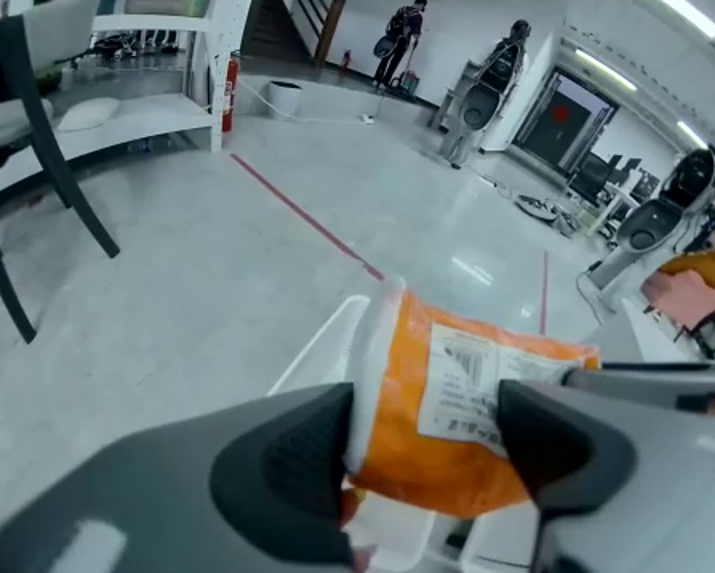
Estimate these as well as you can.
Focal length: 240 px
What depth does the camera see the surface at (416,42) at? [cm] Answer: The surface at (416,42) sits about 283 centimeters away.
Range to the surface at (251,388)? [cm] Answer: Somewhere near 50 centimeters.
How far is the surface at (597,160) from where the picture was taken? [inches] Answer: I'd say 78 inches.
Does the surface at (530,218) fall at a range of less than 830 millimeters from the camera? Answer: nope
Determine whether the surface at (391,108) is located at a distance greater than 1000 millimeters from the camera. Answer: yep
